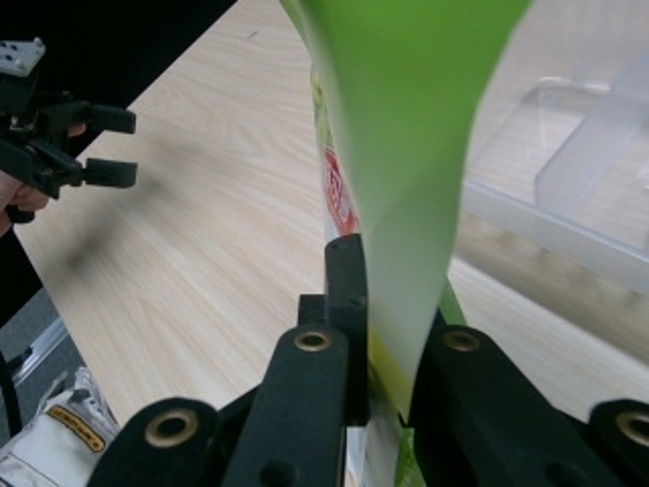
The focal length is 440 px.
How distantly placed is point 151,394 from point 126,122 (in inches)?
10.67

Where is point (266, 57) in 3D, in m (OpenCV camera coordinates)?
(-0.068, -0.219, 0.518)

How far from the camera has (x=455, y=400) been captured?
0.061 metres

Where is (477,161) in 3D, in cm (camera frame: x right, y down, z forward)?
(10.9, -5.9, 31.5)

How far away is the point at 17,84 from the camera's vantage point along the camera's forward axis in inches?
12.98

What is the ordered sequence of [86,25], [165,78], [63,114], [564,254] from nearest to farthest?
1. [564,254]
2. [63,114]
3. [165,78]
4. [86,25]

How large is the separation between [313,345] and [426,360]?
0.019m

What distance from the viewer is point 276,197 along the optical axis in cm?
38.1

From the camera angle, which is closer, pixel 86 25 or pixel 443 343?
pixel 443 343

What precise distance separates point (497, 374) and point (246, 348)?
10.26 inches

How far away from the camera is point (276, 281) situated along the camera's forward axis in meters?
0.331

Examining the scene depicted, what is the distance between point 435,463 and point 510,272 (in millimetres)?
211

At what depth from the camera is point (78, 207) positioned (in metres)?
0.508

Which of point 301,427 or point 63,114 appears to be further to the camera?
point 63,114

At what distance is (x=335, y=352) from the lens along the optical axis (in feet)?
0.231

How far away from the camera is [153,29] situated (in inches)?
43.65

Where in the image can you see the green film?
(400, 153)

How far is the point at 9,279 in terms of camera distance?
1413 millimetres
